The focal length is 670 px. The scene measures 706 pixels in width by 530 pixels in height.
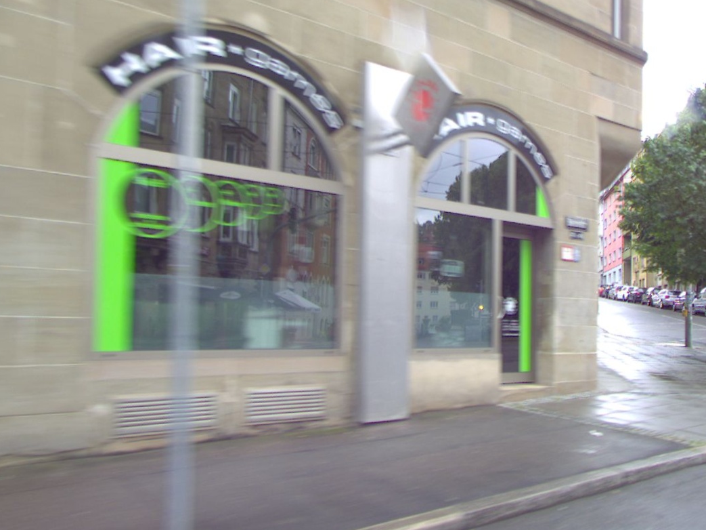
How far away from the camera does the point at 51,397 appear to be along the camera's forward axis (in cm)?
562

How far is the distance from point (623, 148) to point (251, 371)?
7.20m

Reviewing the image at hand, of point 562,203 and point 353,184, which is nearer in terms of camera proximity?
point 353,184

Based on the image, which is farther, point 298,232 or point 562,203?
point 562,203

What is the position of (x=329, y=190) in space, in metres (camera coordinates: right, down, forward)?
(-0.23, -0.77, 7.37)

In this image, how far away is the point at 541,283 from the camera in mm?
9557

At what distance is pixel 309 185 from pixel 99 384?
110 inches

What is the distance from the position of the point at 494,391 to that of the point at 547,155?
3.26 metres

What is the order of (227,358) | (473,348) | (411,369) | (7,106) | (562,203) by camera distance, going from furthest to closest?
1. (562,203)
2. (473,348)
3. (411,369)
4. (227,358)
5. (7,106)

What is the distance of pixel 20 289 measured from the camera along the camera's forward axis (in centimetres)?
556

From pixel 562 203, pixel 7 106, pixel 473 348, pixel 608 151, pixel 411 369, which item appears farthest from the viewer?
pixel 608 151

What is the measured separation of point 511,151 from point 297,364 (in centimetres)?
411

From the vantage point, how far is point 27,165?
562 cm

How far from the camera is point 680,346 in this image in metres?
18.6

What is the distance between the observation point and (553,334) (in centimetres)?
932

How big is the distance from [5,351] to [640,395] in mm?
7822

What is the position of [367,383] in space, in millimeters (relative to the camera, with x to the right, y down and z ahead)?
(172, 1228, 7213)

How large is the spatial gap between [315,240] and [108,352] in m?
2.82

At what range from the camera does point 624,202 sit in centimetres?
1711

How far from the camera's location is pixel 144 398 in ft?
19.8

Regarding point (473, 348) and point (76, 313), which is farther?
point (473, 348)

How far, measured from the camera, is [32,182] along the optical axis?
565cm

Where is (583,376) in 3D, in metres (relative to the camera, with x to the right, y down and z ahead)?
(3.38, 1.56, 9.57)
